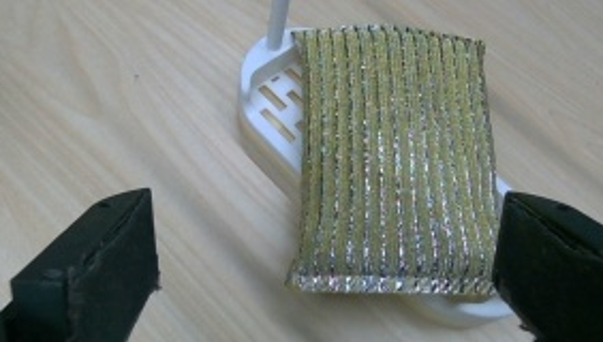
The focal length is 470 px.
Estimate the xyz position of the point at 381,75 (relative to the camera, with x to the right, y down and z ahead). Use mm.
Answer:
(35, -42, 210)

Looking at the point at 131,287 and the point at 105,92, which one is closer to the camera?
the point at 131,287

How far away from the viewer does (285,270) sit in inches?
8.11

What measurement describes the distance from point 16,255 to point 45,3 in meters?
0.146

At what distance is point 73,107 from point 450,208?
0.183 metres

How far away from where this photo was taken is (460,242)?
18.0cm

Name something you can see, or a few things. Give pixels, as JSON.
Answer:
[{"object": "white wire rack", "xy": [268, 107]}]

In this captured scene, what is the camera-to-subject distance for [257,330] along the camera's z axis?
19.3cm

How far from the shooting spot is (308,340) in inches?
7.62

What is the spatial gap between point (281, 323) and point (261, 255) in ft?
0.102

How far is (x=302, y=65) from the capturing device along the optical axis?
0.221 meters

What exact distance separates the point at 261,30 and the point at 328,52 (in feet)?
0.214

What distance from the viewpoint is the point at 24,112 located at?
0.223 m

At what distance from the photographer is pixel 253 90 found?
230 mm

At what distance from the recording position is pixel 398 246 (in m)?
0.178

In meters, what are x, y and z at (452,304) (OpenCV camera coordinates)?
(0.060, 0.054, 0.186)

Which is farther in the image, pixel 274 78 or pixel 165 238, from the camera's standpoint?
pixel 274 78

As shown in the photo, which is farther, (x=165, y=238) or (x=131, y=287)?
(x=165, y=238)
